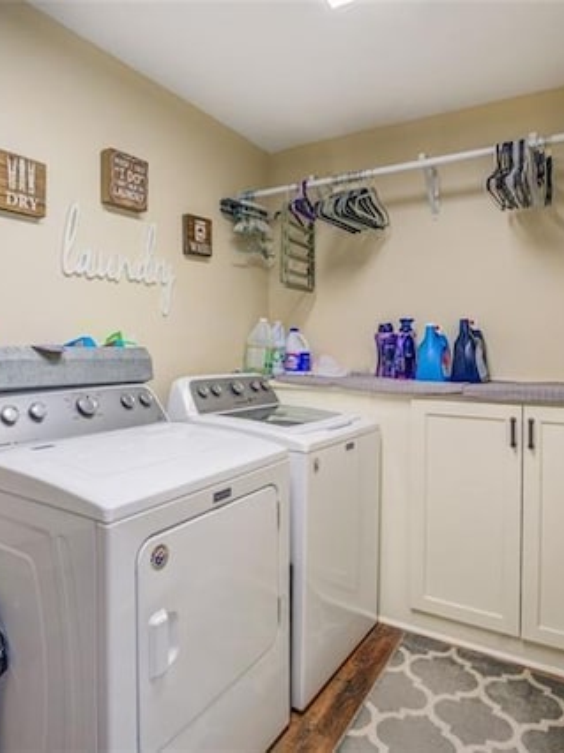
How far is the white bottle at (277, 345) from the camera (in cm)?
300.0
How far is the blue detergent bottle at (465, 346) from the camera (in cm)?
251.8
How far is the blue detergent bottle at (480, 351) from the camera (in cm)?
254.0
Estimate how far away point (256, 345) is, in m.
3.004
